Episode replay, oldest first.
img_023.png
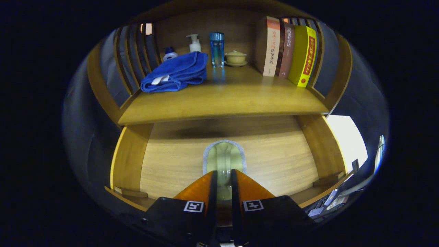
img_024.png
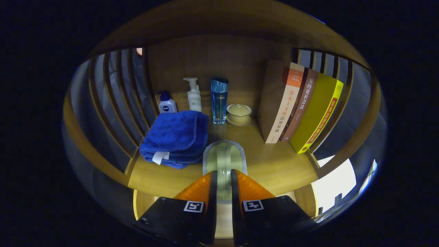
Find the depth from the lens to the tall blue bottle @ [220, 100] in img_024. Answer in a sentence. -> I'd say 35.4 centimeters.
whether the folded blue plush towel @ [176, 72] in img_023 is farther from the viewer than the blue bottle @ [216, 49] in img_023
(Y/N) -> N
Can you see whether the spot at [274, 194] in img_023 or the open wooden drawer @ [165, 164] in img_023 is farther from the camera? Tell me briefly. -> The open wooden drawer @ [165, 164] in img_023.
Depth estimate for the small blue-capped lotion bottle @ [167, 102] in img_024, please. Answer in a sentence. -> I'd estimate 36.4 centimeters.
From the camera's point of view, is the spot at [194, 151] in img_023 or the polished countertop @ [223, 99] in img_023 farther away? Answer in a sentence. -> It would be the spot at [194, 151] in img_023.
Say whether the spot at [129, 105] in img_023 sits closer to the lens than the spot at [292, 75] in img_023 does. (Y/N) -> Y
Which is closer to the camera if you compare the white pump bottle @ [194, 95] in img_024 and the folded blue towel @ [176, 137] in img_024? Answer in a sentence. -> Pretty sure it's the folded blue towel.
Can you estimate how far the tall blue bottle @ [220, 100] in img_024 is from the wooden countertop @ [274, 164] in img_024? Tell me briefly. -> Looks like 27.9 centimeters.
